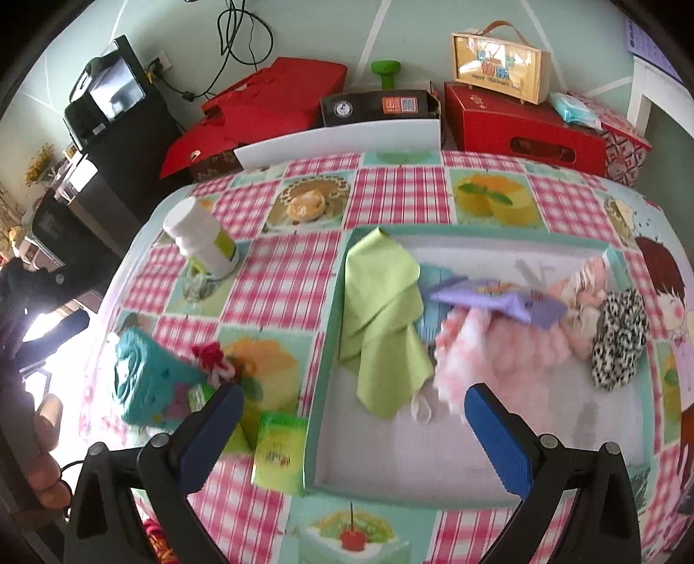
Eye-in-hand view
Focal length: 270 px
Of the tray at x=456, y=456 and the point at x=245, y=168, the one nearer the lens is the tray at x=456, y=456.
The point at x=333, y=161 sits 37.2 cm from the camera.
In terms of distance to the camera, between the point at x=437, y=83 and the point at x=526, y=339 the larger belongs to the point at x=437, y=83.
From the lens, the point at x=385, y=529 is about 14.4 cm away.
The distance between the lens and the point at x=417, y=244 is 25.4 cm.
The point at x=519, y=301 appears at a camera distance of 13.8 cm.
